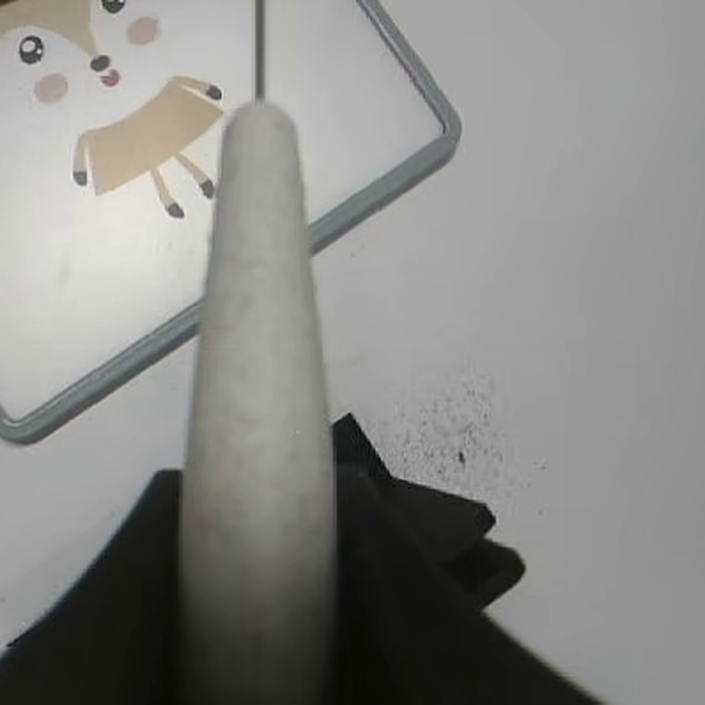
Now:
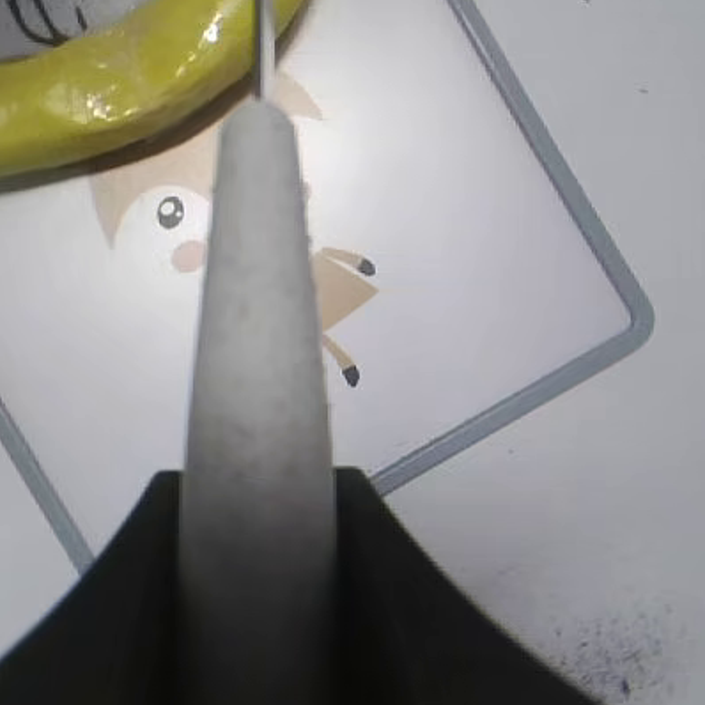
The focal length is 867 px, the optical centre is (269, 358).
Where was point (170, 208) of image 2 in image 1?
[31, 46]
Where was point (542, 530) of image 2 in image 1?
[382, 324]
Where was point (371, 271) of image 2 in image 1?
[218, 96]
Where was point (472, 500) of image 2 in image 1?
[319, 301]
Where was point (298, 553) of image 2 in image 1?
moved
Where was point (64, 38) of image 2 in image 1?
out of view
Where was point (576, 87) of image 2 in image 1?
out of view
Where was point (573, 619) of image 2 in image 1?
[413, 400]
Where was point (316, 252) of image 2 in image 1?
[167, 82]
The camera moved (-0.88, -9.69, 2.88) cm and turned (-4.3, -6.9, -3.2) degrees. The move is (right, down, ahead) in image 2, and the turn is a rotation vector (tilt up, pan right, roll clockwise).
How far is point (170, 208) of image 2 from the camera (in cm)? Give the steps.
Match in image 1: (31, 46)
Lens distortion: small
Corrected for the turn = (31, 46) rotated by (4.3, 6.9, 3.2) degrees = (154, -31)
Parallax in y = -31 − 208 = -239 px
Pixels from centre = -31 − 358 = -389 px
Depth = (focal length × move down − pixels from centre × move ahead) ÷ parallax = (867 × (-9.69) − (-389) × 2.88) ÷ (-239) = (-8401.23 − (-1120.32)) ÷ (-239) = -7280.91 ÷ (-239) = 30.5 cm
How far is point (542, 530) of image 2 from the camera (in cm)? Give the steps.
Match in image 1: (382, 324)
Lens distortion: small
Corrected for the turn = (382, 324) rotated by (4.3, 6.9, 3.2) degrees = (495, 266)
Parallax in y = 266 − 530 = -264 px
Pixels from centre = 266 − 358 = -92 px
Depth = (focal length × move down − pixels from centre × move ahead) ÷ parallax = (867 × (-9.69) − (-92) × 2.88) ÷ (-264) = (-8401.23 − (-264.96)) ÷ (-264) = -8136.27 ÷ (-264) = 30.8 cm
